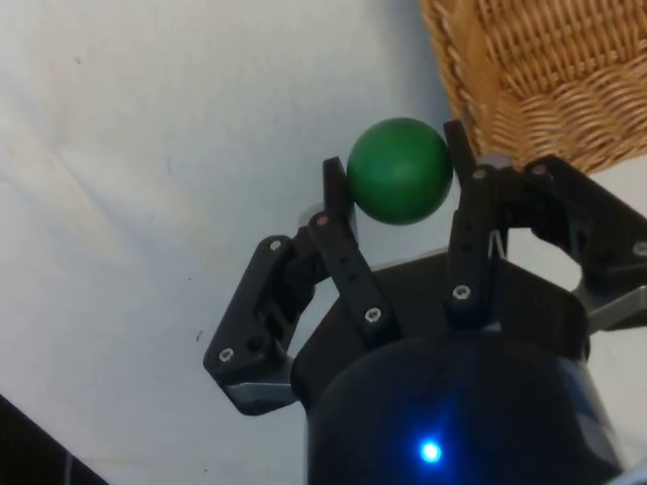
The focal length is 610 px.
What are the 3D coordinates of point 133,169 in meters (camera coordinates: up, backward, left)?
(0.058, -0.423, 0.131)

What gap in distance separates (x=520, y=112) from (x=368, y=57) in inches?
3.73

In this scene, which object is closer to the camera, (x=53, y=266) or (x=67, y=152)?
(x=67, y=152)

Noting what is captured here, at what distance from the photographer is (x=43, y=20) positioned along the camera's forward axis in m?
0.360

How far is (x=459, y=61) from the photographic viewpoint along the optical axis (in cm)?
29.8

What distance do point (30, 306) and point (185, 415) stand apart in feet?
0.594

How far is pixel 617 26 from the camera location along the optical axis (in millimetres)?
334

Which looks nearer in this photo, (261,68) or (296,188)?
(261,68)

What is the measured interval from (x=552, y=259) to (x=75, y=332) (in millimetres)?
396

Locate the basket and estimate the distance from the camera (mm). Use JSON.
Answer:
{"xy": [537, 81], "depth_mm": 356}

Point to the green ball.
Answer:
(399, 169)

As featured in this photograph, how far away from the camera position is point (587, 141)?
1.110 feet

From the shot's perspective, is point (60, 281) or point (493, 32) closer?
point (493, 32)

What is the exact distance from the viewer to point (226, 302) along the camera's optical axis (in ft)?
1.646

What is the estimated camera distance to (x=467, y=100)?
0.315m

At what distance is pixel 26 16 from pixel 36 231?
6.49 inches

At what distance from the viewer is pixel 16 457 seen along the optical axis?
741 millimetres

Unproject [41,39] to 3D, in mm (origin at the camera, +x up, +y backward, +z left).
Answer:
(127, -367, 168)

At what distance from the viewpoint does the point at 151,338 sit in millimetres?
534
